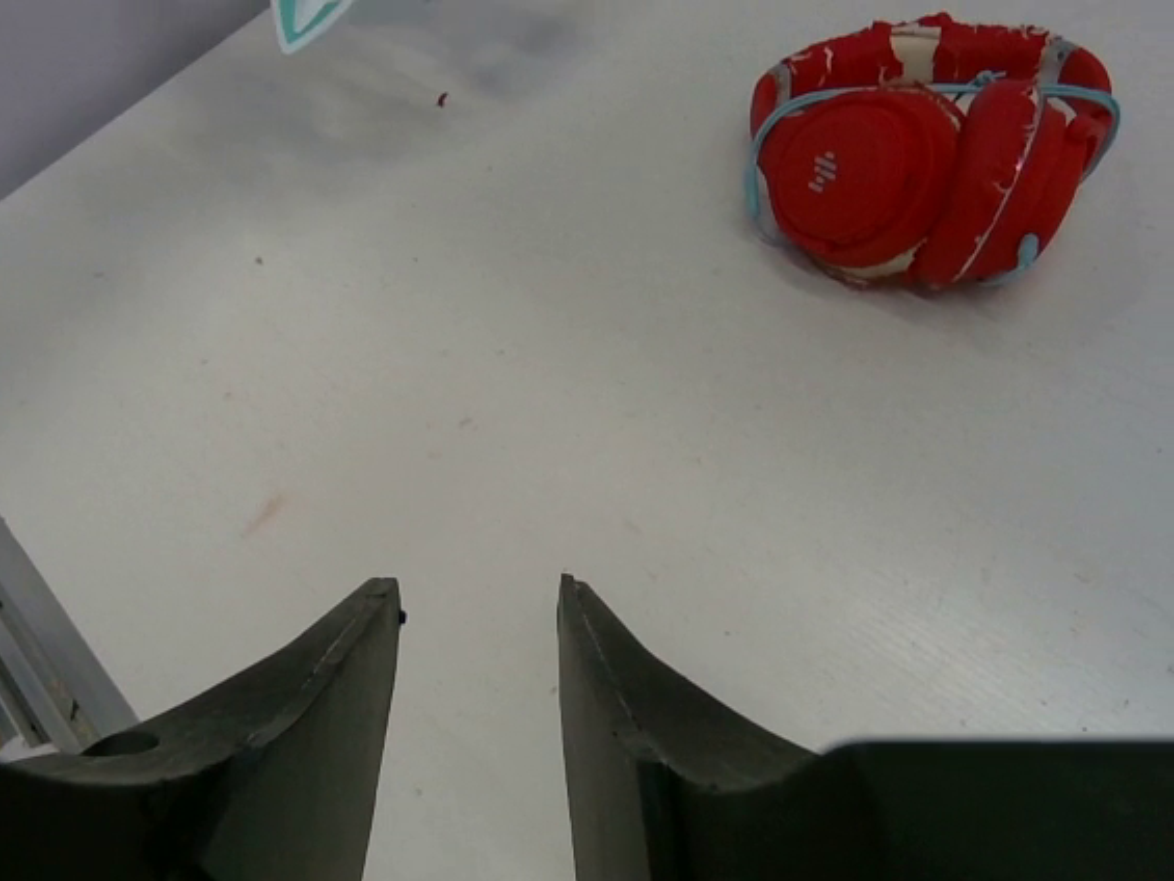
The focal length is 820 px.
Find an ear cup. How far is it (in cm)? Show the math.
Pixel: (857, 167)
Opposite edges: (847, 266), (865, 92)
Span in pixels = √((865 − 847)² + (266 − 92)²) = 175 px
True span ≈ 7.3 cm
Distance from the camera = focal length × true span ÷ span in pixels = 820 × 7.3 ÷ 175 = 34.2 cm
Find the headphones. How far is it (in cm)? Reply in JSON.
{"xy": [927, 146], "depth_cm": 33.3}
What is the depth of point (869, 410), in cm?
35.7
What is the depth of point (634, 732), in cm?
8.0
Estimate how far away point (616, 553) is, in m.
0.35
